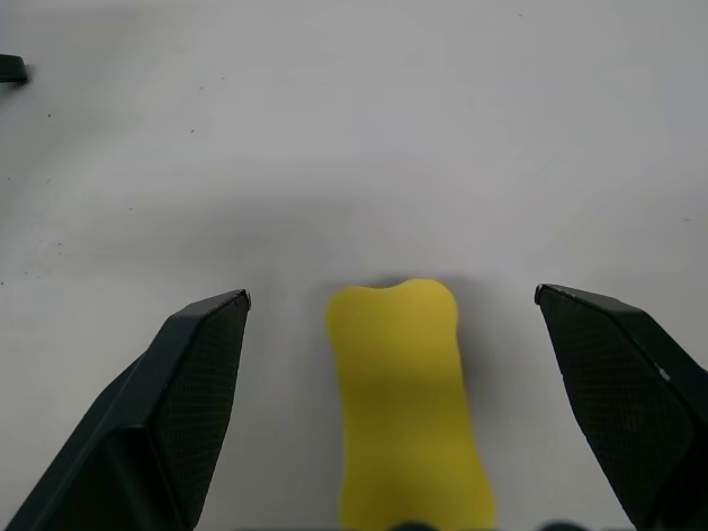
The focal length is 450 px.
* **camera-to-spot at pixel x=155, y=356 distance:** 7 centimeters
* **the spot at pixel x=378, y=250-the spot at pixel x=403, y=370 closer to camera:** The spot at pixel x=403, y=370
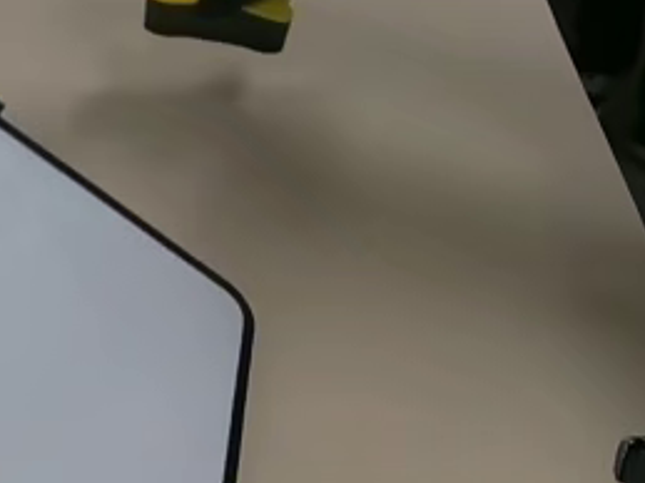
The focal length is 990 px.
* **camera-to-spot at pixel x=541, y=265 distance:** 40 centimeters
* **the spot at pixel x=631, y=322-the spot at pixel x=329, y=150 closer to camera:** The spot at pixel x=631, y=322
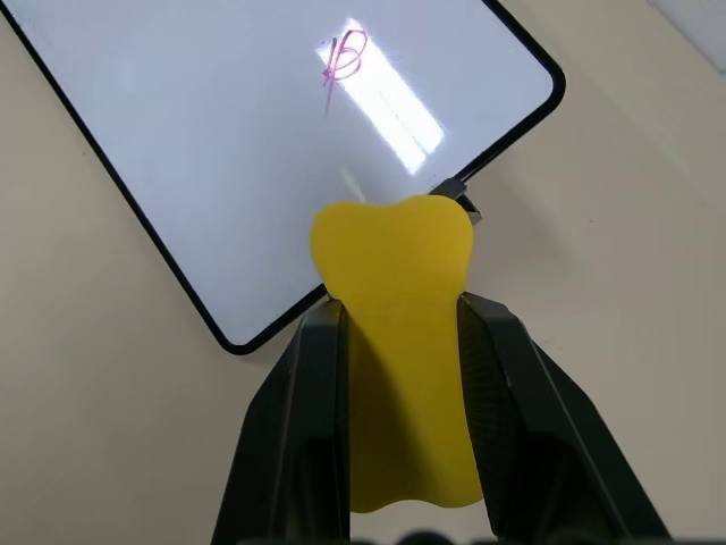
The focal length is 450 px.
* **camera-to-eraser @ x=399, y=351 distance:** 9 centimeters
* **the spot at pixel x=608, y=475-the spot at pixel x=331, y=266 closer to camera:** The spot at pixel x=608, y=475
